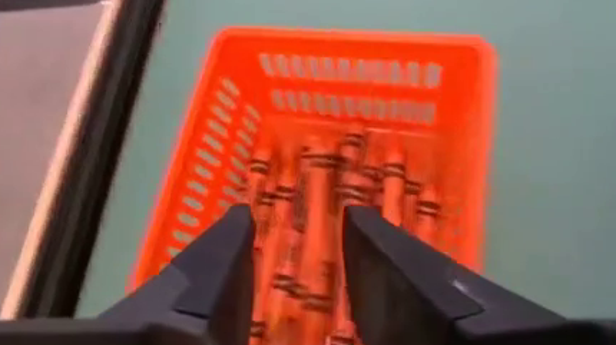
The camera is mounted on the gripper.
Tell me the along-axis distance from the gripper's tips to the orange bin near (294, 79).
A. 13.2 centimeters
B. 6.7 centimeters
A. 13.2 centimeters
